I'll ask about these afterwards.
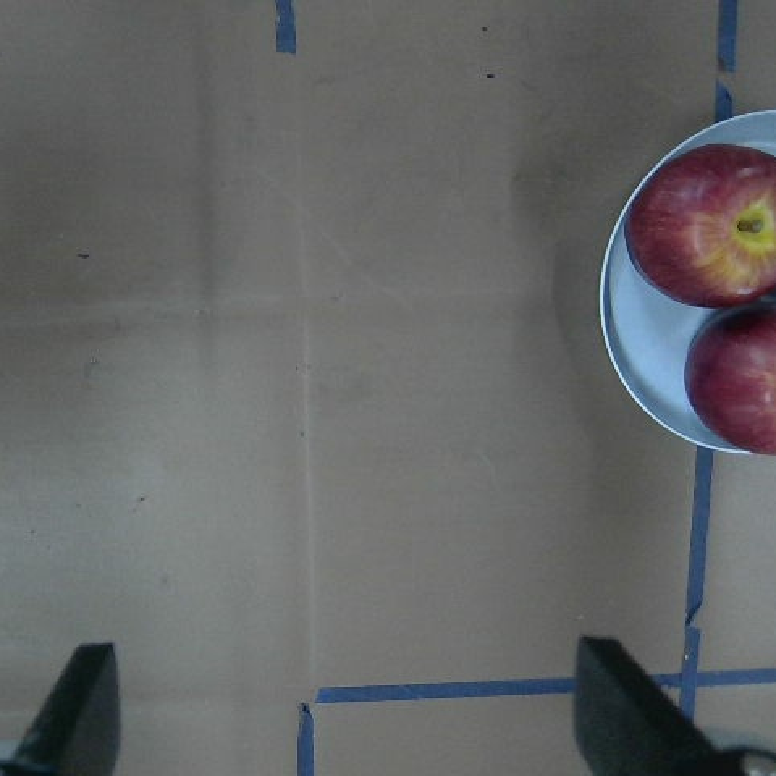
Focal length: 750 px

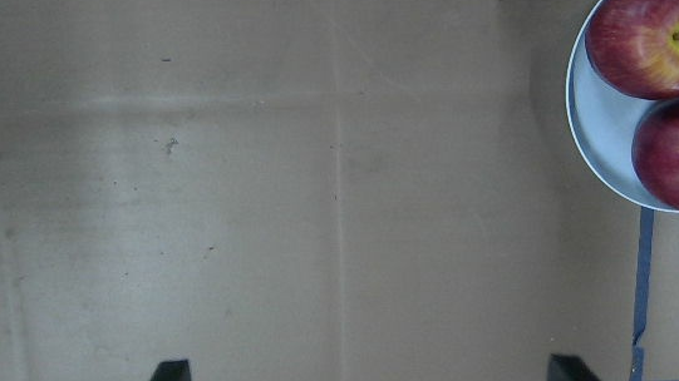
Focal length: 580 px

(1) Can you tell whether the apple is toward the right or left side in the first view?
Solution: Right.
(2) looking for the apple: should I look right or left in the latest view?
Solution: Right.
